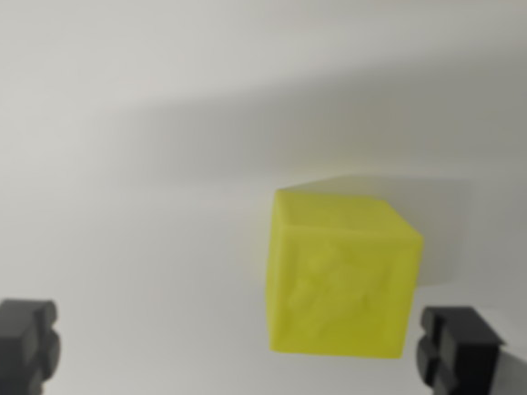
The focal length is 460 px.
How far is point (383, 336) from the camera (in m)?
0.18
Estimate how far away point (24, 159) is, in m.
0.22
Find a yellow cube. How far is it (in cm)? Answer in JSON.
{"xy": [343, 261], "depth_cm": 17.5}
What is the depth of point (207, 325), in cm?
24.3
